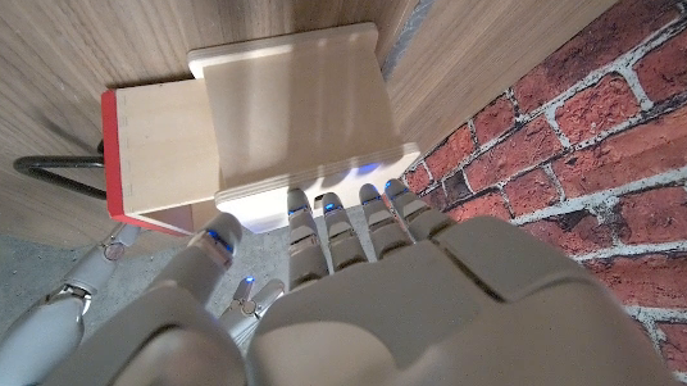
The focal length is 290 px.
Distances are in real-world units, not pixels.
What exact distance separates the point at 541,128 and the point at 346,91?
378 millimetres

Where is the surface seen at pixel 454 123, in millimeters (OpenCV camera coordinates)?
(212, -121, 538)

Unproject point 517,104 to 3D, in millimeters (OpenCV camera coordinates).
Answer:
(285, -133, 458)

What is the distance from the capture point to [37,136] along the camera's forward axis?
24.8 cm

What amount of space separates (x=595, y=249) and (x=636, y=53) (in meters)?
0.24

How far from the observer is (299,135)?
0.19 m

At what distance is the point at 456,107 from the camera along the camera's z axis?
1.536ft

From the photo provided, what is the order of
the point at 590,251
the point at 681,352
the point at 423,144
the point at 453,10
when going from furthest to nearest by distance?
the point at 423,144, the point at 590,251, the point at 681,352, the point at 453,10

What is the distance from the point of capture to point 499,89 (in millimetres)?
448

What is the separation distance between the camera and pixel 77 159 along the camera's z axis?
228 mm

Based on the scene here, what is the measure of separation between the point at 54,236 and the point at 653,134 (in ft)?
2.79

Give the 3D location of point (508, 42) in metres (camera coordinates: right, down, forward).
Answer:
(0.195, -0.163, 0.331)

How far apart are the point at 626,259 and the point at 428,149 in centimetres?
37.9

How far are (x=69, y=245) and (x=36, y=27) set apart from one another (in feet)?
1.75

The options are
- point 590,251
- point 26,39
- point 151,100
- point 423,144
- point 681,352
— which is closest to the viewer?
point 26,39

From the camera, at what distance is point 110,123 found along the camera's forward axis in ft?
0.70

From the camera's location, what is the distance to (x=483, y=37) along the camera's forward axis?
0.31 metres

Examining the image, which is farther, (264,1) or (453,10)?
(453,10)

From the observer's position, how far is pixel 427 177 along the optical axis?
28.17 inches

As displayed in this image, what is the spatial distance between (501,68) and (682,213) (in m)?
0.25

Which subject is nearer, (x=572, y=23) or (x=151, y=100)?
(x=151, y=100)

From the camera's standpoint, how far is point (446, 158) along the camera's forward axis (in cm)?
63.4

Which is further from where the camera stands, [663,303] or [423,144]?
[423,144]
